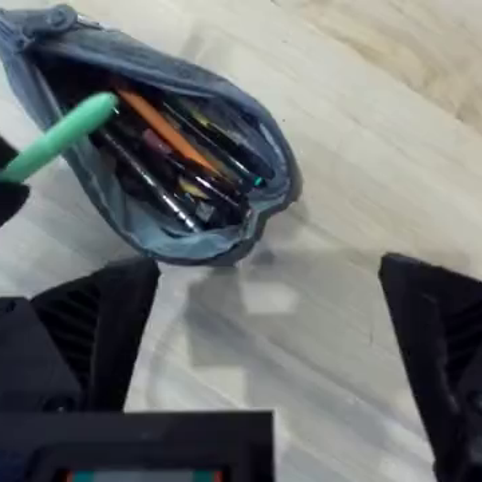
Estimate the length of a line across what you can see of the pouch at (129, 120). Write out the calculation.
Actual span ≈ 9.7 cm
Opposite edges: (77, 179), (183, 60)
Span in the image = √((183 - 77)² + (179 - 60)²) = 159 px
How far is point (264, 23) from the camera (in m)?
0.384
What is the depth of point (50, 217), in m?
0.382
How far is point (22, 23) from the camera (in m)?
0.290
